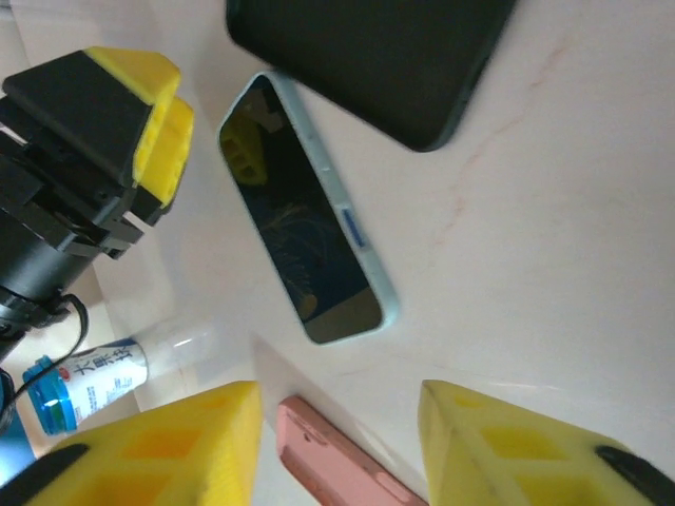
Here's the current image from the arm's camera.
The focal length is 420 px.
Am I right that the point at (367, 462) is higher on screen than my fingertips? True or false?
False

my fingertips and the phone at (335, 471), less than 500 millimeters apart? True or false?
True

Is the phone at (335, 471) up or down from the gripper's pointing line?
Down

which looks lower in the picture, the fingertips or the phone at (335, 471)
The phone at (335, 471)

